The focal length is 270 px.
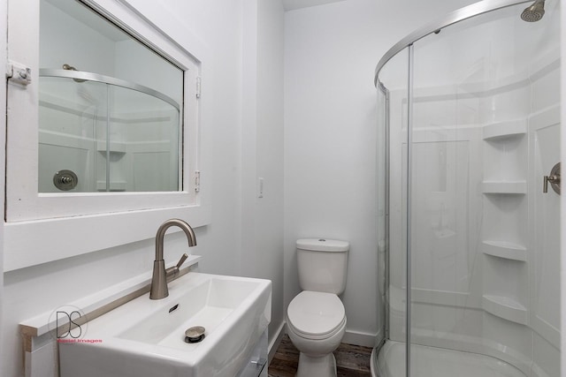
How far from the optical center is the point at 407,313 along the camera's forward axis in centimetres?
139

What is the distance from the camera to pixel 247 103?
1.59 meters

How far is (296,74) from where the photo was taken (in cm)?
212

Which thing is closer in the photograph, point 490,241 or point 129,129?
point 129,129

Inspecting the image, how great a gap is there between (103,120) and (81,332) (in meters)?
0.59

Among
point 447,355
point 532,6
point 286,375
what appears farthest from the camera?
point 286,375

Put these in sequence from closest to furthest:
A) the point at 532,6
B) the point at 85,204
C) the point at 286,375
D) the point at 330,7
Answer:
the point at 85,204, the point at 532,6, the point at 286,375, the point at 330,7

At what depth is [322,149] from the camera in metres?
2.06

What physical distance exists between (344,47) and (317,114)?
21.0 inches

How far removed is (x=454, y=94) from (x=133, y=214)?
145 cm

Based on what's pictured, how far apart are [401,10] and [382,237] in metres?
1.62

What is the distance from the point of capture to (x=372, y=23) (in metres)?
1.96

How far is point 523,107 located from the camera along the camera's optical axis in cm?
114

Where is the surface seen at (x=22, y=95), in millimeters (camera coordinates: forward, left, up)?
(574, 562, 200)

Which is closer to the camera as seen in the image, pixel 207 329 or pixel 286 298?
pixel 207 329

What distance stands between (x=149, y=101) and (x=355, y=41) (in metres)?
1.64

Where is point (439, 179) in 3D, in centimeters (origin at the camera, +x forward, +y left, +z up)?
(130, -76, 4)

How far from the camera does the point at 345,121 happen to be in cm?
202

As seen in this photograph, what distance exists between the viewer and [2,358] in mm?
522

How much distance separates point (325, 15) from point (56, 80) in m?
1.96

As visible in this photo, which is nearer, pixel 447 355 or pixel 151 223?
pixel 151 223

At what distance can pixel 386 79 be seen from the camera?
5.18ft

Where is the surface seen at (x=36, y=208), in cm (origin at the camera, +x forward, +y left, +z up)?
(60, 56, -5)
